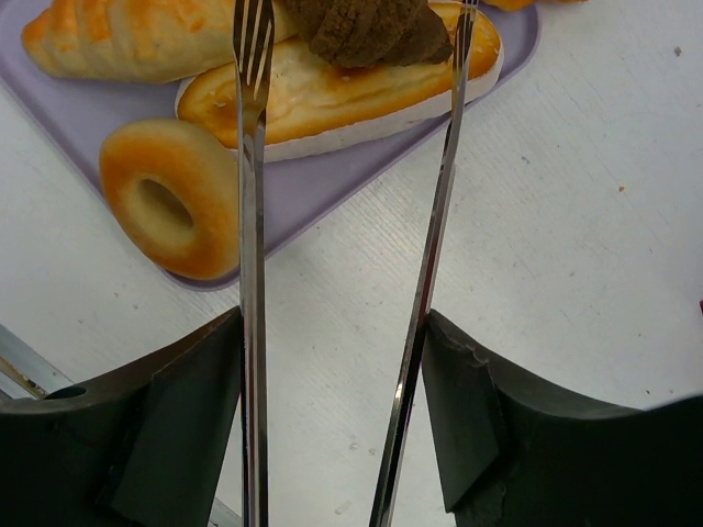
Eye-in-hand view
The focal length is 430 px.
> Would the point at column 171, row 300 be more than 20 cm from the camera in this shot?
Yes
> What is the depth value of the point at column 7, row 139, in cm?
26.8 cm
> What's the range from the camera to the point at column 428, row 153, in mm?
304 mm
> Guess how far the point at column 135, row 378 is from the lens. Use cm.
8.5 cm
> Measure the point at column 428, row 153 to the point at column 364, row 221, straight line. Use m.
0.067 m
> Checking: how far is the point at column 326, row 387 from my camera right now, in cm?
32.1 cm
